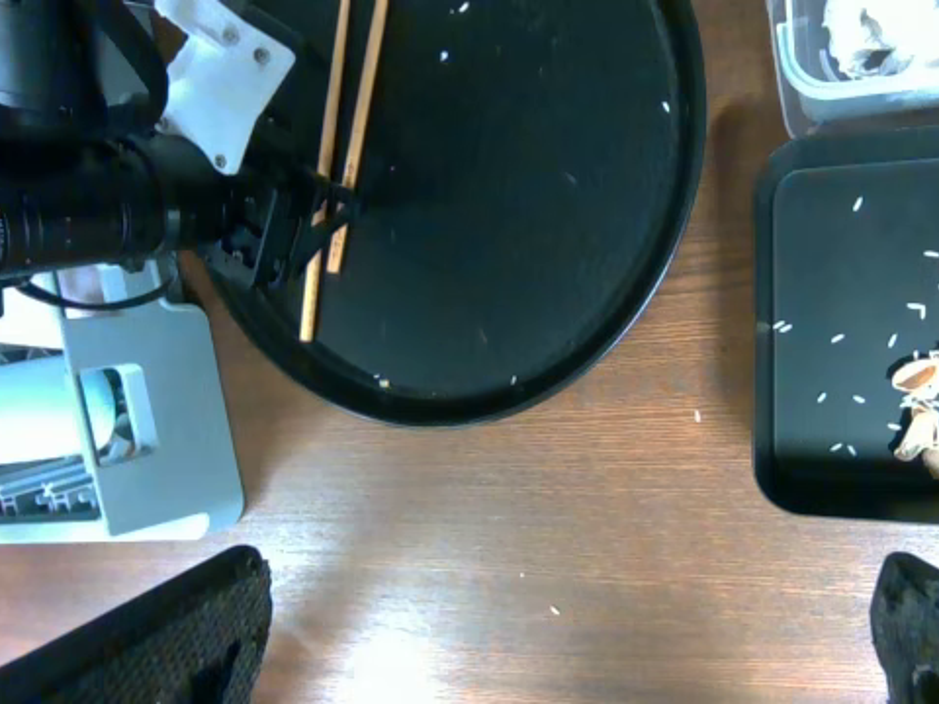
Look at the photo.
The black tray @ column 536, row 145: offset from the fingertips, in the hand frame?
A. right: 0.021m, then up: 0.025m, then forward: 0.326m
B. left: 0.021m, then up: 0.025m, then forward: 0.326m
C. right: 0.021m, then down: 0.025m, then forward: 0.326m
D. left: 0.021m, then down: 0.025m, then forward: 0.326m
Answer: B. left: 0.021m, then up: 0.025m, then forward: 0.326m
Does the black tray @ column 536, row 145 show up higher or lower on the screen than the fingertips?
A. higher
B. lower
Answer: A. higher
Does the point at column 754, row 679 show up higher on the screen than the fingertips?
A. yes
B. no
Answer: B. no
